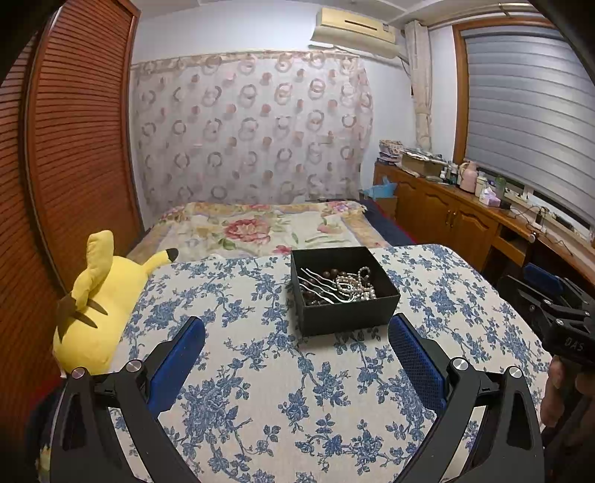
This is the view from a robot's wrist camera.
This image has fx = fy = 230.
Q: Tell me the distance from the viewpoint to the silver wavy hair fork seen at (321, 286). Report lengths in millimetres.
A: Somewhere near 334 mm.
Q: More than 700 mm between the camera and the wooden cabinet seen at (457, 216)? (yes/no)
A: yes
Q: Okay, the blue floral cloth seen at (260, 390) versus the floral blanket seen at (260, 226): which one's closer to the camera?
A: It's the blue floral cloth.
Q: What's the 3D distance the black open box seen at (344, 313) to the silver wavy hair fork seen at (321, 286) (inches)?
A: Close to 2.9 in.
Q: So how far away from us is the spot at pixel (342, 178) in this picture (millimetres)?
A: It's roughly 2217 mm from the lens.
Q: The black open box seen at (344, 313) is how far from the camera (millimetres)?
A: It's about 268 mm away.
